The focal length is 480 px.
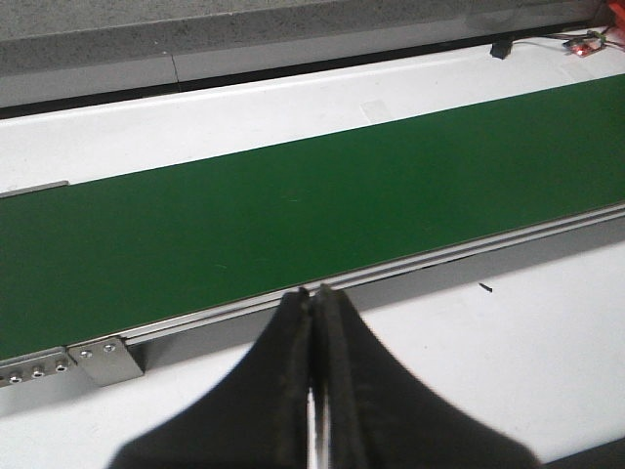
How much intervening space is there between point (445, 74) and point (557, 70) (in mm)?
145

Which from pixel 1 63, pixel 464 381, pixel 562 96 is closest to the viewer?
pixel 464 381

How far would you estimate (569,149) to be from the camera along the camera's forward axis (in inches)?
17.06

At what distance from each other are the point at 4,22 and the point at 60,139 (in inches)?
5.17

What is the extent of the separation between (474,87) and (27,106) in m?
0.538

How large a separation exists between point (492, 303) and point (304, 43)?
1.226 feet

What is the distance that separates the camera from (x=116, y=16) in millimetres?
521

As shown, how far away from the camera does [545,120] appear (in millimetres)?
457

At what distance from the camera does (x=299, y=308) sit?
108 millimetres

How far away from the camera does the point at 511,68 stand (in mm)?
624

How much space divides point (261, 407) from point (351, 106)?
535mm

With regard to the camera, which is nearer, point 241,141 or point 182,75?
point 241,141

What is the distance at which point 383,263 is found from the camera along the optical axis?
360 millimetres

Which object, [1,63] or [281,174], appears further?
[1,63]

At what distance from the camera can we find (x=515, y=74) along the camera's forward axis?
617 millimetres

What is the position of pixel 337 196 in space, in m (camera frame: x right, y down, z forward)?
(0.020, -0.013, 0.400)

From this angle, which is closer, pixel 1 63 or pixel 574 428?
pixel 574 428

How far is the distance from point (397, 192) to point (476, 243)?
0.244 ft

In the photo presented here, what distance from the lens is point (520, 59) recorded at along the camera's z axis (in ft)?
2.094

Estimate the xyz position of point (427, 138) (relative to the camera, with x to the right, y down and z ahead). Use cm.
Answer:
(10.6, -6.9, 44.4)

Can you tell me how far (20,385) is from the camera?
0.372 metres

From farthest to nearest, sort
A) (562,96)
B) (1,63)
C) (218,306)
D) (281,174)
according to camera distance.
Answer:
(1,63) > (562,96) > (281,174) > (218,306)

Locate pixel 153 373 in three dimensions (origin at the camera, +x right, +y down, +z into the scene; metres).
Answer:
(-0.125, 0.126, 0.377)
